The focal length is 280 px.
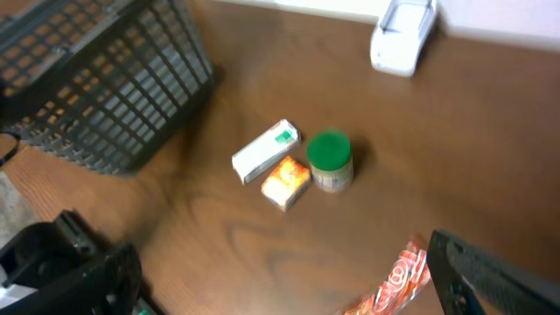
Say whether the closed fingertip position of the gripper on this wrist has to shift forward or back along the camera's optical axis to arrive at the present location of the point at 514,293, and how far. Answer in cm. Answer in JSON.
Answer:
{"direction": "back", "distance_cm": 3.5}

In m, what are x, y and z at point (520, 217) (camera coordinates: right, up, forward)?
(0.327, -0.082, 0.378)

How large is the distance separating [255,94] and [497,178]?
473 mm

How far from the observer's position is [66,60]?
40.5 centimetres

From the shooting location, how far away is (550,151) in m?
0.408

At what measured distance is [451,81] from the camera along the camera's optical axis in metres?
0.516

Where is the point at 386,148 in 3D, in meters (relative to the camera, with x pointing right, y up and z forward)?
(0.187, 0.014, 0.485)

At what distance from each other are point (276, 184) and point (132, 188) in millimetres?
340

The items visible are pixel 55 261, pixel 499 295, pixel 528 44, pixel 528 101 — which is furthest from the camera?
pixel 528 44

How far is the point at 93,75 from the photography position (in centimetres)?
45.0

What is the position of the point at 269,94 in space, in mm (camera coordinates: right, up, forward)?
(-18, 137, 634)

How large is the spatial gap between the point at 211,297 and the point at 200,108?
0.419 metres

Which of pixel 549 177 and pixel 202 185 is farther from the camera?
pixel 202 185

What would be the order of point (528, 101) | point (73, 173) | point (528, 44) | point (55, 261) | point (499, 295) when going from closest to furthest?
point (499, 295) → point (55, 261) → point (528, 101) → point (528, 44) → point (73, 173)

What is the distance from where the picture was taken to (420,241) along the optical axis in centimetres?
39.7

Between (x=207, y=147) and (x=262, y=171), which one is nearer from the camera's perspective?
(x=262, y=171)

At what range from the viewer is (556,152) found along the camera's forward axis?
40.6 cm

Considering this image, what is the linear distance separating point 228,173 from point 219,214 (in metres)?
0.083

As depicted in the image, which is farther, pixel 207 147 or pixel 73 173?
pixel 73 173

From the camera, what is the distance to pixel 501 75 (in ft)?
1.618

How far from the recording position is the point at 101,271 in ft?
0.230

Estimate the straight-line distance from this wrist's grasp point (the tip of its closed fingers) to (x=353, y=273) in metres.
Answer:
0.351

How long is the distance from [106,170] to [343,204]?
1.506 feet

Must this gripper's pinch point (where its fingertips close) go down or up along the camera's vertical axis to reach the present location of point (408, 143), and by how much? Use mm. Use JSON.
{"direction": "up", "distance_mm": 56}

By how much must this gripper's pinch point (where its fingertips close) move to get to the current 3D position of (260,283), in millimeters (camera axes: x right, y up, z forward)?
(-26, -159, 337)

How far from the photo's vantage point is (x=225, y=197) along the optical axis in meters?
0.530

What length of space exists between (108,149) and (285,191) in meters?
0.351
